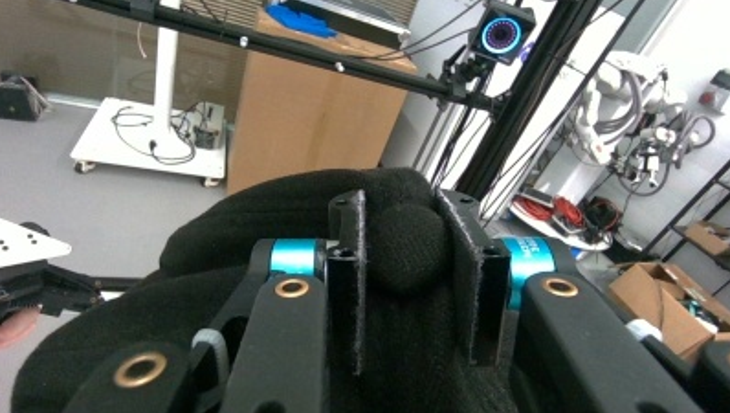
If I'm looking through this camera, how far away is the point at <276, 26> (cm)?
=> Roughly 158.8 centimetres.
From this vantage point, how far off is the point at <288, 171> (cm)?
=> Close to 196.0 centimetres.
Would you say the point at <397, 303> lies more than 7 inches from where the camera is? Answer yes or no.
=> no
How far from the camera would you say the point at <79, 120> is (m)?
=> It's 2.100 metres away.
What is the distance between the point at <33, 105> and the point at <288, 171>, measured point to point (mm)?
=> Estimated: 1331 millimetres.
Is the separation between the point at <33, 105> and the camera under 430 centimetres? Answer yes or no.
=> yes
